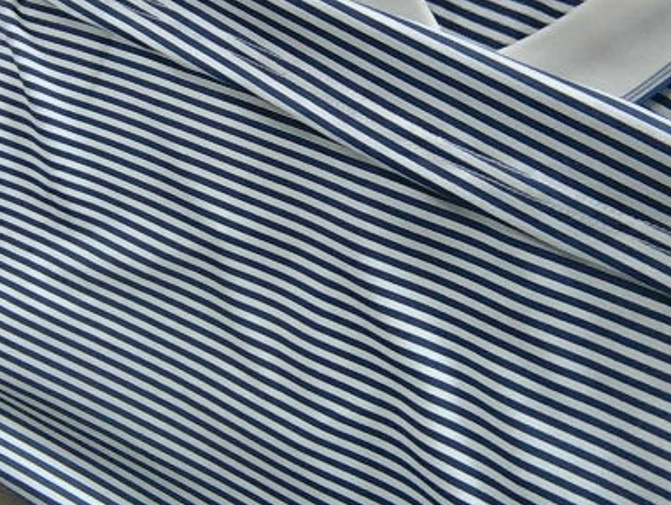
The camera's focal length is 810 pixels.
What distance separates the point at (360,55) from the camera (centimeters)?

Approximately 31.0cm.

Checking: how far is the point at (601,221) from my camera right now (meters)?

Approximately 0.284m.

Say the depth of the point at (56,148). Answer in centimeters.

Approximately 37.4cm.

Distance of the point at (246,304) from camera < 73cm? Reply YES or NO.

YES.

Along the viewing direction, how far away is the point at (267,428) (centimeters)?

Approximately 34.4cm.

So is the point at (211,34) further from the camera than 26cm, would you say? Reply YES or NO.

YES.

